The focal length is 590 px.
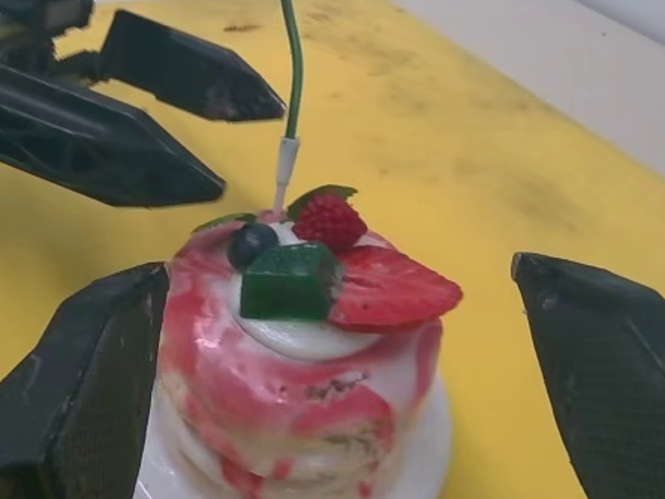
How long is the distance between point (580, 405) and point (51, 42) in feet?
0.590

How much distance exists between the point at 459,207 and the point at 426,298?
0.180m

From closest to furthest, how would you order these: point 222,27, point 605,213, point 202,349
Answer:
point 202,349, point 605,213, point 222,27

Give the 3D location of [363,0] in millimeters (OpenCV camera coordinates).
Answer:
(27, -216, 503)

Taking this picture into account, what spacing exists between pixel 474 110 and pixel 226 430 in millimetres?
310

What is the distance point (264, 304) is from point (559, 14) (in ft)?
1.864

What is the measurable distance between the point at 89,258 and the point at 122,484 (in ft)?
0.616

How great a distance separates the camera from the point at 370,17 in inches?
18.99

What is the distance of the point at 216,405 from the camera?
14.8 centimetres

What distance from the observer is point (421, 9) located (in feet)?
1.764

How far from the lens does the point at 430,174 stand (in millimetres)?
335

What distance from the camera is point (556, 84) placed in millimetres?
475

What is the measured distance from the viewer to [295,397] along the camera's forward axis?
14.6 centimetres

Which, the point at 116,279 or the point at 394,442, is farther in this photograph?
the point at 394,442

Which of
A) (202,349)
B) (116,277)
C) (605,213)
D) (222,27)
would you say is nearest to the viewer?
(116,277)

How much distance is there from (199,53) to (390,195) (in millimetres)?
137

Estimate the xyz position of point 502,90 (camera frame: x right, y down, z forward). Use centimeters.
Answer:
(12.2, -11.4, 42.6)

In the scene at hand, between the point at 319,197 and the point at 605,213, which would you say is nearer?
the point at 319,197

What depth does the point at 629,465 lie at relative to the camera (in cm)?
7.3

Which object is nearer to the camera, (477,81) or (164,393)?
(164,393)

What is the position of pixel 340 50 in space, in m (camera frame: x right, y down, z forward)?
(0.006, -0.147, 0.430)

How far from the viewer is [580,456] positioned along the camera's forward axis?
0.276 ft

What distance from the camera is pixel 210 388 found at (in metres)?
0.148
